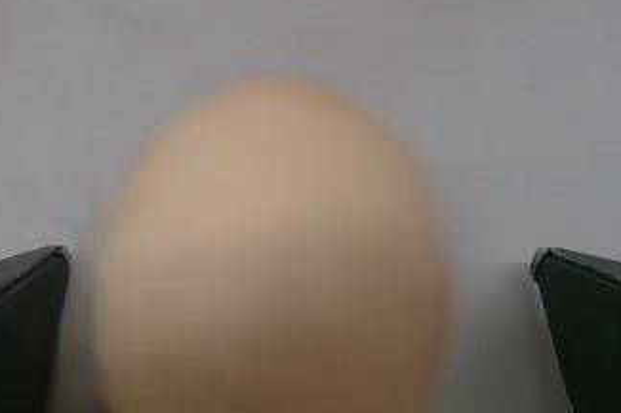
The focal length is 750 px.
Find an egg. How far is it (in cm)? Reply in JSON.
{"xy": [271, 299], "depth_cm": 7.7}
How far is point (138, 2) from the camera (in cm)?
12.2
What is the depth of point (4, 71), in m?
0.115
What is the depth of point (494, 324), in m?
0.100
